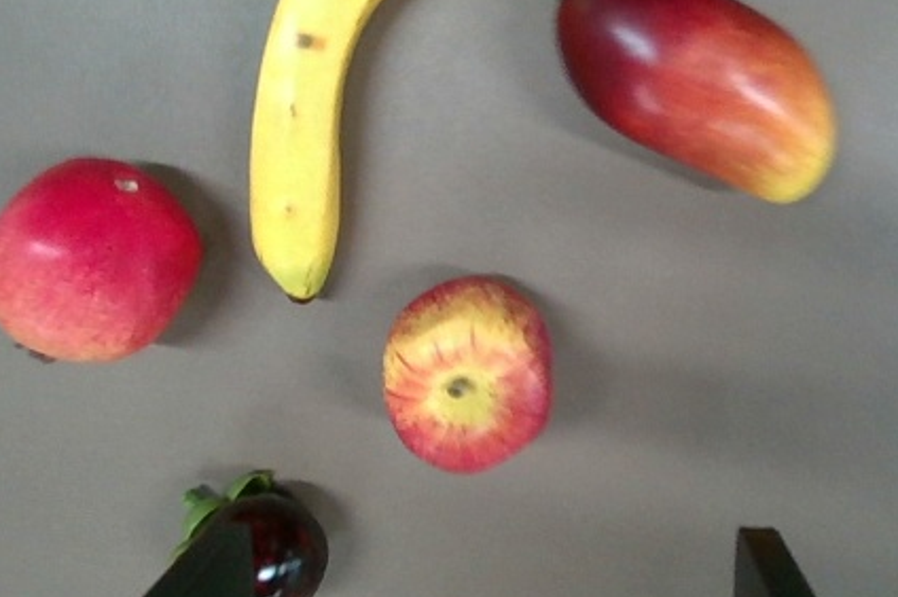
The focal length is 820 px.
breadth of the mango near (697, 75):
60 millimetres.
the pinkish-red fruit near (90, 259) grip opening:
79 millimetres.
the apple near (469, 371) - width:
63 millimetres.
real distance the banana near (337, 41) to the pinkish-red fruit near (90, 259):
121 millimetres.
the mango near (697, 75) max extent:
118 millimetres.
